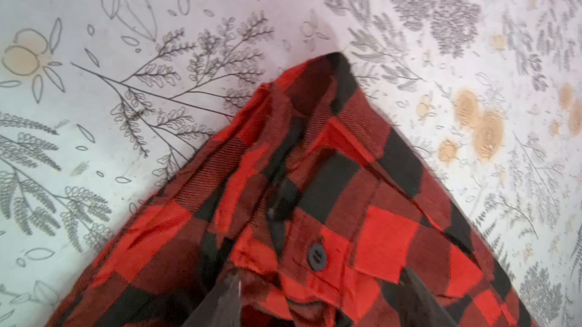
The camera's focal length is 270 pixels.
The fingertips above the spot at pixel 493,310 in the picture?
yes
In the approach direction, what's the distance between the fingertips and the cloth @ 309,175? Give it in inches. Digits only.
2.4
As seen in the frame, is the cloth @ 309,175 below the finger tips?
no
